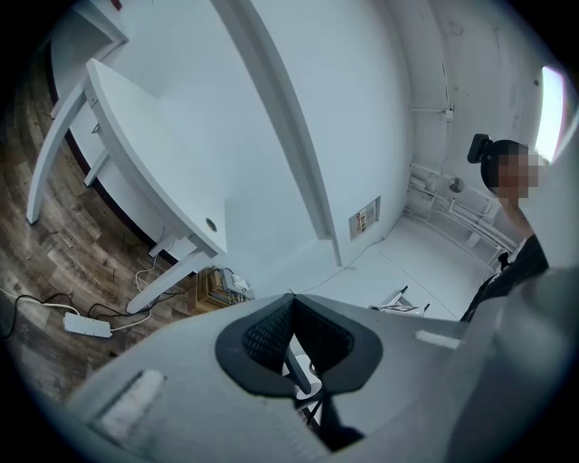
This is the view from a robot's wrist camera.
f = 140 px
distance from camera to the point at x=247, y=104: 26.0 inches
measured depth of the point at x=245, y=222: 41.5 inches
farther object (the point at x=271, y=187 | the point at x=216, y=239): The point at x=271, y=187
the point at x=264, y=207 observed depth: 41.9 inches
camera distance difference the point at x=250, y=291 vs the point at x=198, y=169: 21.1 inches
the point at x=245, y=222 to the point at x=271, y=187 dist: 13.3 inches
real distance the point at x=216, y=239 to the point at x=198, y=169: 21.6 inches
